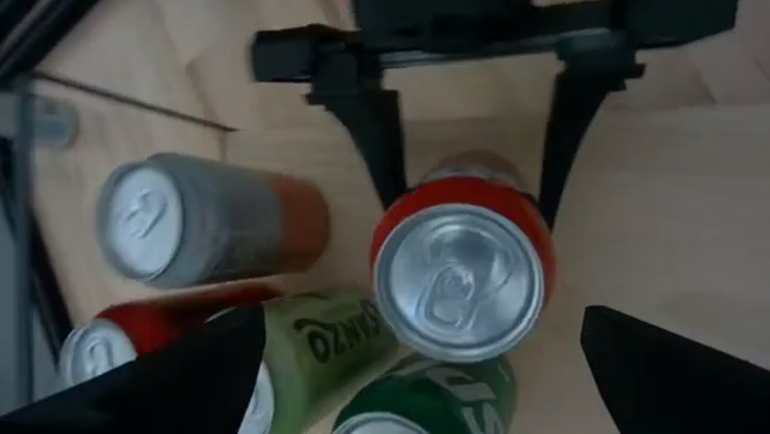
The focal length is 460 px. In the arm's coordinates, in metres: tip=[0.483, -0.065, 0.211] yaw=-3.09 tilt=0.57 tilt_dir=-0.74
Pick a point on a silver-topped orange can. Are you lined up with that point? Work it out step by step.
Silver-topped orange can: at (164, 222)
Where the gripper would land: (471, 313)
Error right in the picture ≈ -0.130 m
Error up in the picture ≈ 0.034 m
Picture right, in the arm's axes = (cos(yaw), sin(yaw)) = (cos(-3.09), sin(-3.09)) = (-0.999, -0.052)
Picture up, in the arm's axes = (-sin(yaw), cos(yaw)) = (0.052, -0.999)
Move = error right · picture right + error up · picture up = -0.130 · (-0.999, -0.052) + 0.034 · (0.052, -0.999) = (0.132, -0.027) m
Target = tip + move = (0.483, -0.065) + (0.132, -0.027) = (0.615, -0.092) m
Length of the move = √(0.132² + (-0.027)²) = 0.135 m
Lined up (within 0.02 m)? 0.135 ≥ 0.02, so no
